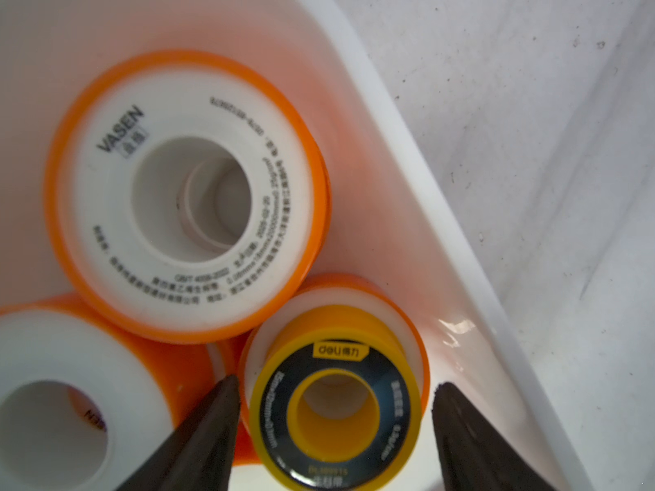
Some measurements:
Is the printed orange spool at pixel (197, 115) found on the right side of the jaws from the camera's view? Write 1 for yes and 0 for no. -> 0
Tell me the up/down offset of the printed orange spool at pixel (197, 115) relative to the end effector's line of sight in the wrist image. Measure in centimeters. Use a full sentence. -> To line the gripper up with the printed orange spool at pixel (197, 115) in its own frame, it must move 8.3 cm up.
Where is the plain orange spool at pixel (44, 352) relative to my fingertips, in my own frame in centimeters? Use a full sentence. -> The gripper-frame move from the fingertips to the plain orange spool at pixel (44, 352) is 8.0 cm to the left, 3.0 cm up and 0.9 cm back.
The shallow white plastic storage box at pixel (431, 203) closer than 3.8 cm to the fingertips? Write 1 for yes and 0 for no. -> 0
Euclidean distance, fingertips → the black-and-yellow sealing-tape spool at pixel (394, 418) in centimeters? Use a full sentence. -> Right now, the black-and-yellow sealing-tape spool at pixel (394, 418) is 1.7 cm from the gripper tips.
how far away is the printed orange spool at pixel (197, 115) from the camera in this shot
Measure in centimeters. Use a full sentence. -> The printed orange spool at pixel (197, 115) has a depth from the camera of 7.1 cm.
